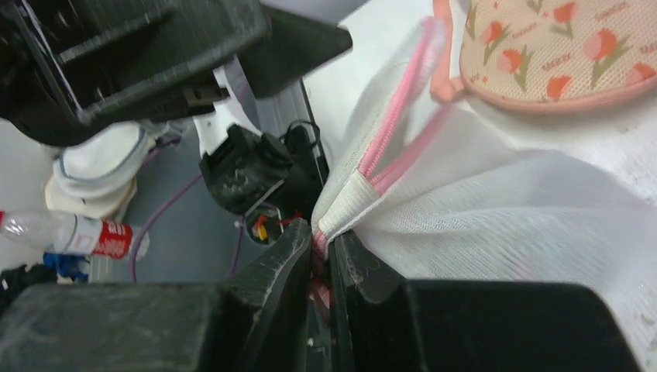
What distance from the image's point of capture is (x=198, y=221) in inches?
22.47

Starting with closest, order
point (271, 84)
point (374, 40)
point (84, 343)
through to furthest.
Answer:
point (84, 343) → point (271, 84) → point (374, 40)

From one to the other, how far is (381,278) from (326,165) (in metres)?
0.392

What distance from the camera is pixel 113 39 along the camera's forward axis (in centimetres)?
12.5

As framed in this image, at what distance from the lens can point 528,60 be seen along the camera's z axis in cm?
31.4

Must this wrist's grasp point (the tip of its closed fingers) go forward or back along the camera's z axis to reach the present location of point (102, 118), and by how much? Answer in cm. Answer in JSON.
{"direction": "back", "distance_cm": 1.9}

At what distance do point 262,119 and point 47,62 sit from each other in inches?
17.46

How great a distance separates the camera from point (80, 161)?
0.624 m

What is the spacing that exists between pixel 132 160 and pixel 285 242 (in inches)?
24.10

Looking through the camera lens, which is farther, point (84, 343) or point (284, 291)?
point (284, 291)

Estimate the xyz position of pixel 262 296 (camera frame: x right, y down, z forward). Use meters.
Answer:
(-0.013, 0.023, 0.068)

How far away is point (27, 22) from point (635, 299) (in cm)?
40.3

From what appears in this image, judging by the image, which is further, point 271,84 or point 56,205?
point 56,205

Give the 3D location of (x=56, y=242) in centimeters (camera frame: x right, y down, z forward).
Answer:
(-40.8, 8.7, 50.2)

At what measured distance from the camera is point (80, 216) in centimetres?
54.4

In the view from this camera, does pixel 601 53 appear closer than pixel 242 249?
Yes

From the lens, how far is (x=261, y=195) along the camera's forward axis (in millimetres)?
357

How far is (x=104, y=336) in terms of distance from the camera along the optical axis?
1.20 inches

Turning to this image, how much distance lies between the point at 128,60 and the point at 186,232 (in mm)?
497

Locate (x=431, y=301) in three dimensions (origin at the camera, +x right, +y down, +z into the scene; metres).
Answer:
(0.010, 0.011, 0.033)

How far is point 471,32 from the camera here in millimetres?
367

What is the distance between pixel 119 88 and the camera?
13.2 cm

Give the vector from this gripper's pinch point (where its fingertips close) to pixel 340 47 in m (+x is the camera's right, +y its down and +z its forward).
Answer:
(0.011, -0.099, 0.047)

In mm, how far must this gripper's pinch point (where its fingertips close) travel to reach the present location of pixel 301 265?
47

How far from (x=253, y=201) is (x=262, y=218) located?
0.101 m

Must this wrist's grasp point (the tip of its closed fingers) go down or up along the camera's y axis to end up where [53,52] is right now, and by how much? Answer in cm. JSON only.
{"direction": "up", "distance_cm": 6.7}

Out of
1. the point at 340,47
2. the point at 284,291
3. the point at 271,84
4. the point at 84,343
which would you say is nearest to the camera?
the point at 84,343
